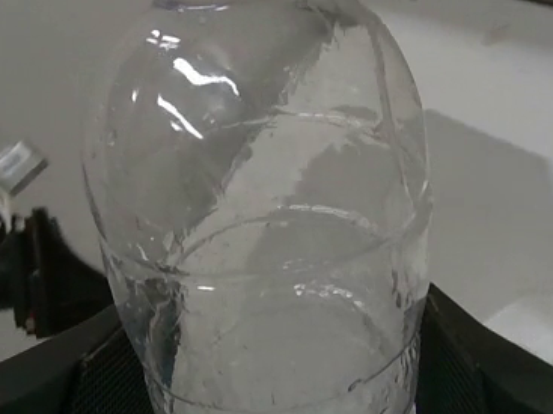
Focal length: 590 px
In this image, the depth of the point at (20, 246) is roughly 0.48 metres.
Looking through the camera, the point at (469, 24) is about 0.72 metres away.
Seen from the camera, of the point at (543, 232) and the point at (508, 128) the further one is the point at (508, 128).
